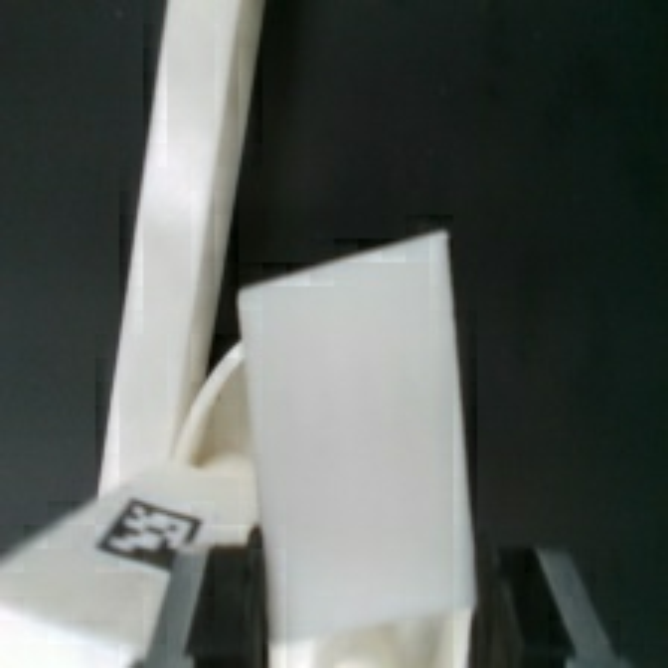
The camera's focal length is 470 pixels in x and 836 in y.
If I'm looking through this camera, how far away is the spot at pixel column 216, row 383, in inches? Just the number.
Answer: 5.9
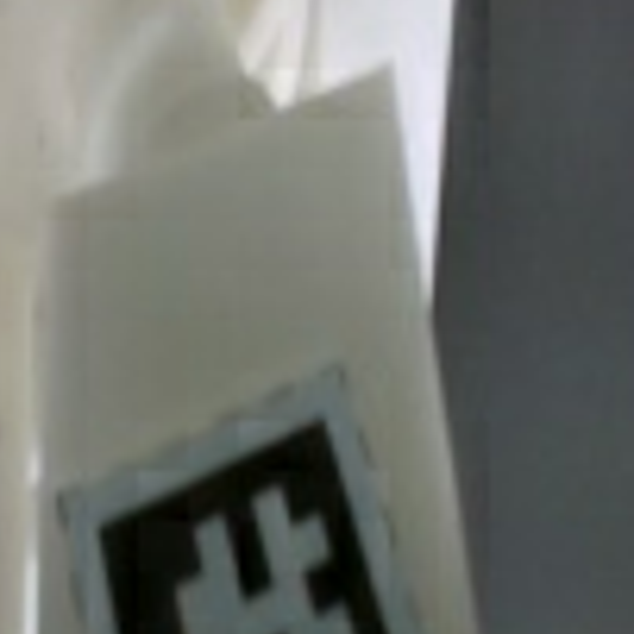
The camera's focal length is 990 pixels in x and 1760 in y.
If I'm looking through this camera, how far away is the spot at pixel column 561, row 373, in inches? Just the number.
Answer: 9.4
